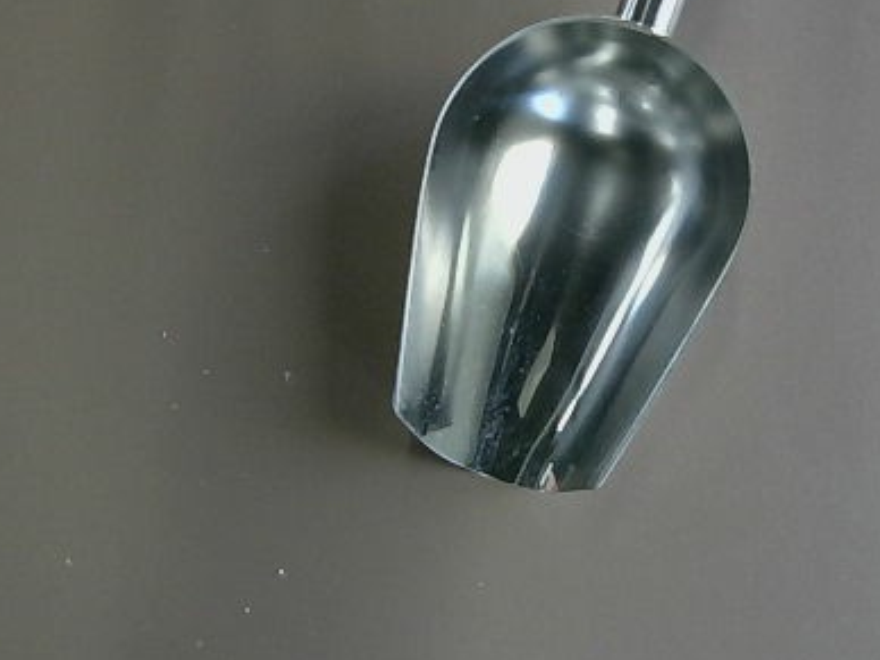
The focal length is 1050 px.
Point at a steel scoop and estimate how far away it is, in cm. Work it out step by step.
Location: (584, 198)
Opposite edges: (461, 81), (741, 134)
Size in the image = sqrt((741 - 461)**2 + (134 - 81)**2) = 285 px
True size ~ 8.4 cm
Distance from the camera = focal length * true size / size in the image = 1050 * 8.4 / 285 = 30.9 cm
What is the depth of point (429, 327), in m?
0.324
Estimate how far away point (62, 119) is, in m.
0.355
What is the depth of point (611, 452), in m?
0.321
